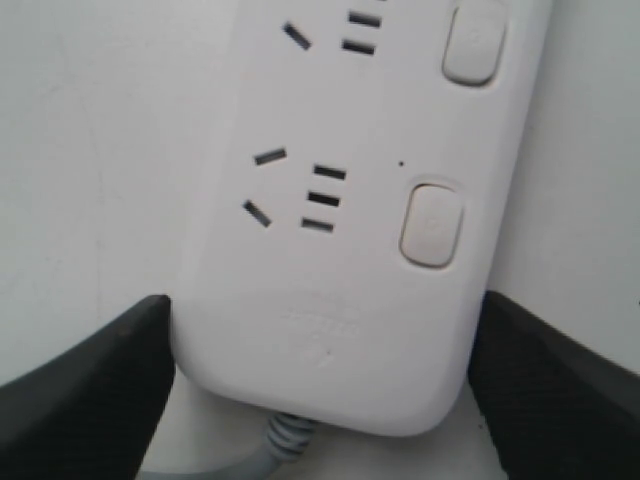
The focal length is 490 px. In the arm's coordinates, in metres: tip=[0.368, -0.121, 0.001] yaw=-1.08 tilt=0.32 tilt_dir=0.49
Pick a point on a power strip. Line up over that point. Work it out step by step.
Power strip: at (330, 301)
Spot straight below the gripper: (325, 349)
Offset right in the image ≈ 0.002 m
Offset up in the image ≈ 0.014 m
Image right, in the arm's axes = (cos(yaw), sin(yaw)) = (cos(-1.08), sin(-1.08)) = (0.471, -0.882)
Image up, in the arm's axes = (-sin(yaw), cos(yaw)) = (0.882, 0.471)
Move = offset right × image right + offset up × image up = 0.002 × (0.471, -0.882) + 0.014 × (0.882, 0.471) = (0.013, 0.005) m
New position = tip + move = (0.368, -0.121) + (0.013, 0.005) = (0.381, -0.116) m
Length of the move = √(0.013² + 0.005²) = 0.014 m
Lined up to begin with (within 0.02 m)? 0.014 < 0.02, so yes
